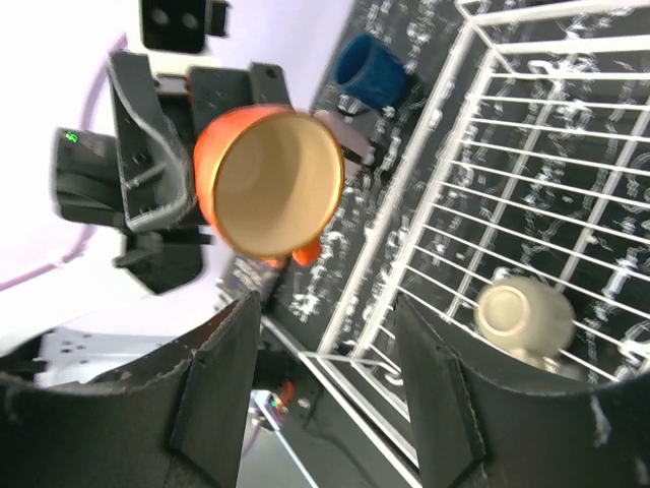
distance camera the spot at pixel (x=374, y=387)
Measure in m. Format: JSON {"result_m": 0.510}
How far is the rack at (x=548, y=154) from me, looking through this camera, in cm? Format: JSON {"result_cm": 42.1}
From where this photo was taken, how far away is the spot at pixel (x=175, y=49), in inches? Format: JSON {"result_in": 10.2}
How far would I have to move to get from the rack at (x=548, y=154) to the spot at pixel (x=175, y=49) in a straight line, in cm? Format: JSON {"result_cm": 37.4}
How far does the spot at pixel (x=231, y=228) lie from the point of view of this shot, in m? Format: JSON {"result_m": 0.159}
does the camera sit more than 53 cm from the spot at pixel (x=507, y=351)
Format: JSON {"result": false}
